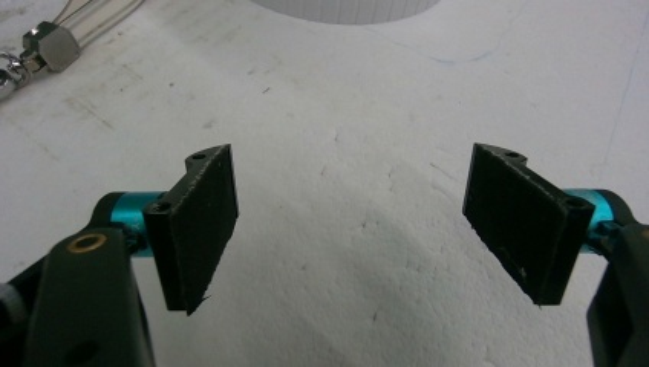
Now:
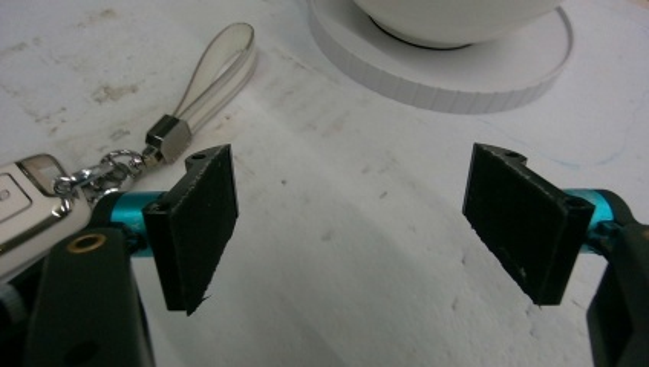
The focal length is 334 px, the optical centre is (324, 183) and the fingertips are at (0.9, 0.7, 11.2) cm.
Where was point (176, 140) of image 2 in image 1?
[61, 49]
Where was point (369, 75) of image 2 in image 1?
out of view
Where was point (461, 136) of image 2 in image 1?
[348, 43]
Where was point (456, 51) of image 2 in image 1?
out of view
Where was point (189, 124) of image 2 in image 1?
[73, 34]
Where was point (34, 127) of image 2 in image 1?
out of view
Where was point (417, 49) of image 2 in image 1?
out of view
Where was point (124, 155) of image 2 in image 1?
[2, 57]
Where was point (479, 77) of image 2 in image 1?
out of view
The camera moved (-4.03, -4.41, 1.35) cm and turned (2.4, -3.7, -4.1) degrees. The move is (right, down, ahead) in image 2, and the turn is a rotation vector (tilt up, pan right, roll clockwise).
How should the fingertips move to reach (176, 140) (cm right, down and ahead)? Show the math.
In image 1: (61, 49)
Lens distortion: small
Corrected for the turn = (61, 49) rotated by (-2.4, 3.7, 4.1) degrees = (107, 54)
Shift in y = 54 − 140 = -86 px
Pixels from centre = 54 − 183 = -129 px
Depth = (focal length × move down − pixels from centre × move ahead) / shift = (334 × (-4.41) − (-129) × 1.35) / (-86) = (-1472.94 − (-174.15)) / (-86) = -1298.79 / (-86) = 15.1 cm
Right of the camera = (x − centre x) × depth / focal length = (176 − 324) × 15.1 / 334 = -6.7 cm
Down from the camera = (y − centre y) × depth / focal length = (140 − 183) × 15.1 / 334 = -1.9 cm
Offset = (right, down, depth) − fingertips = (-6.7, -1.9, 15.1) − (0.9, 0.7, 11.2) = (-7.6, -2.6, 3.9) cm
Is that point where the fingertips would close? no
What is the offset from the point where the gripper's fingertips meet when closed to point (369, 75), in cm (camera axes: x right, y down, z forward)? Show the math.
In image 1: out of view, so can't triangulate
Estimated depth ≈ 18.0 cm
Right of the camera = (x − centre x) × depth / focal length = (369 − 324) × 18.0 / 334 = 2.4 cm
Down from the camera = (y − centre y) × depth / focal length = (75 − 183) × 18.0 / 334 = -5.8 cm
Offset = (right, down, depth) − fingertips = (2.4, -5.8, 18.0) − (0.9, 0.7, 11.2) = (1.5, -6.5, 6.8) cm
Is that point where the fingertips would close? no
